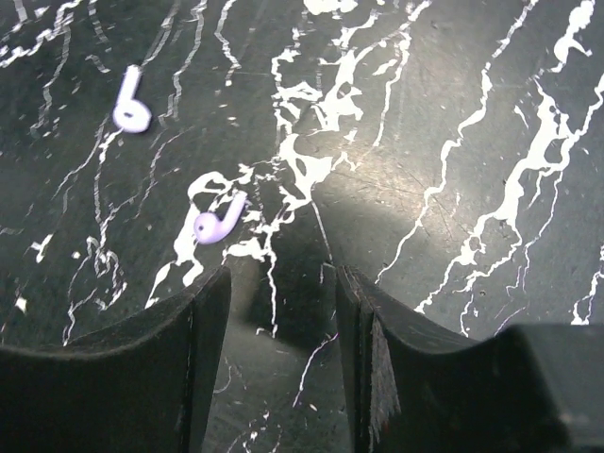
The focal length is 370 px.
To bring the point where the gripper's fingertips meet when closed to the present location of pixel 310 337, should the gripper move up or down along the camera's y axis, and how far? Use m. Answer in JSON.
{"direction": "down", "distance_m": 0.039}

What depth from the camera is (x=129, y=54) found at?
19.0cm

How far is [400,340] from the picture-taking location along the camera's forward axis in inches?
2.72

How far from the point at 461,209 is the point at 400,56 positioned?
0.266 feet

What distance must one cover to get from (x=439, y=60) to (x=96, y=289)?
0.697 feet

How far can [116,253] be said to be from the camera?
7.76 inches

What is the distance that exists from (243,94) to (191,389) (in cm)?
14.4

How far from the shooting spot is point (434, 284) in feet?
0.613

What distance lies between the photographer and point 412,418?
62 millimetres

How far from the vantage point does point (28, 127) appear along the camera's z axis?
196 mm

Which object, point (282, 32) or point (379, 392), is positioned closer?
point (379, 392)

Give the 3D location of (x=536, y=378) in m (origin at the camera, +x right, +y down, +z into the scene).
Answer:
(0.021, 0.014, 0.034)

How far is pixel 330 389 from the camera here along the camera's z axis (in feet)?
0.636

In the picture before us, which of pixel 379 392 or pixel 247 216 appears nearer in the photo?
pixel 379 392

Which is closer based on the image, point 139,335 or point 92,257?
point 139,335

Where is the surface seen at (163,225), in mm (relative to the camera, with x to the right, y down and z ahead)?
(-73, -3, 194)

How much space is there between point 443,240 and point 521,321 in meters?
0.057

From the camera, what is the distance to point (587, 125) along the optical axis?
0.580 ft

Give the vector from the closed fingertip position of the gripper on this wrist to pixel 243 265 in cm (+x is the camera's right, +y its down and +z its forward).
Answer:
(-2.2, 0.2, 4.3)

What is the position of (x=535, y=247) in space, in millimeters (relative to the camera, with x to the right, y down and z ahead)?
(115, 9, 182)

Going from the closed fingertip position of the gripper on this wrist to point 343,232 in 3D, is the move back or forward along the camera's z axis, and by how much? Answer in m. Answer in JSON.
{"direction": "forward", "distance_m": 0.039}

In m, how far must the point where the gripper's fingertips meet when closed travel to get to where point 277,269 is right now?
0.043

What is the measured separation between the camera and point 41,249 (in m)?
0.200

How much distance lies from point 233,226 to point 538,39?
17.4 cm
